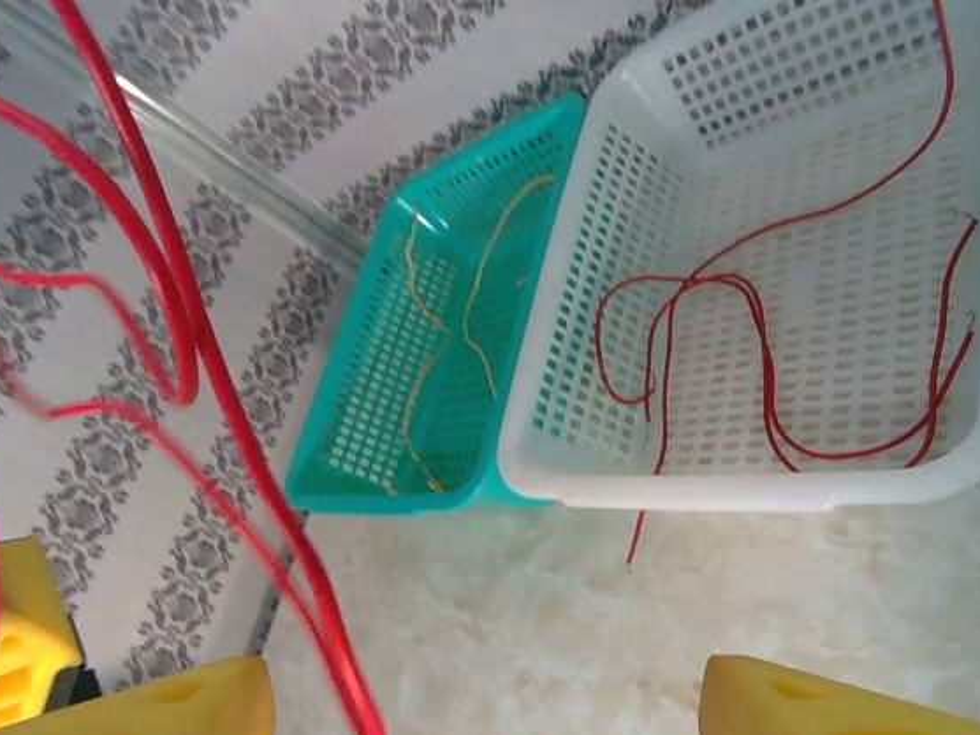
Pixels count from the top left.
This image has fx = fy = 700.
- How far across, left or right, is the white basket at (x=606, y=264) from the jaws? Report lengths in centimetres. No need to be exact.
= right by 9
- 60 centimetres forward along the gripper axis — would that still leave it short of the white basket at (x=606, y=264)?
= no
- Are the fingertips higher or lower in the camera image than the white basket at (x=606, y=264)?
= lower
